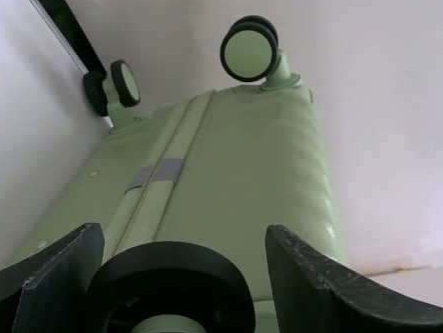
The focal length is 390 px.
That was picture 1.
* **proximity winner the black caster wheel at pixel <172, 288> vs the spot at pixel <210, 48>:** black caster wheel at pixel <172, 288>
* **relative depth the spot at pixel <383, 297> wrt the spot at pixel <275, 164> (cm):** -18.2
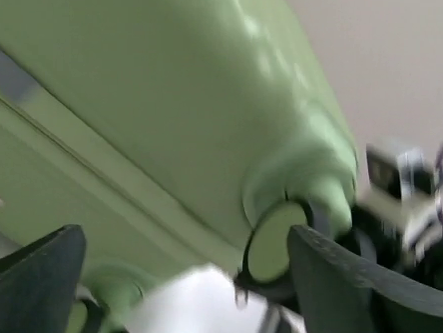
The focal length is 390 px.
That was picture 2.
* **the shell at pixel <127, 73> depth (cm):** 20.6
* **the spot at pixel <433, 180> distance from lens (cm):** 31.2
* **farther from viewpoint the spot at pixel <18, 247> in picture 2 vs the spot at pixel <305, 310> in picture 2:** spot at pixel <18, 247> in picture 2
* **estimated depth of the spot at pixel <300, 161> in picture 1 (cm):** 26.1
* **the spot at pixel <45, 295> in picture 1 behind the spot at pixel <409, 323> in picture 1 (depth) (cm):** 4.0
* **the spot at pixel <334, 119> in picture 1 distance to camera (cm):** 58.2
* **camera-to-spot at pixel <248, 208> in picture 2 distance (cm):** 25.9
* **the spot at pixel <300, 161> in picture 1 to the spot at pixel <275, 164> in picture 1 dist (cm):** 1.7
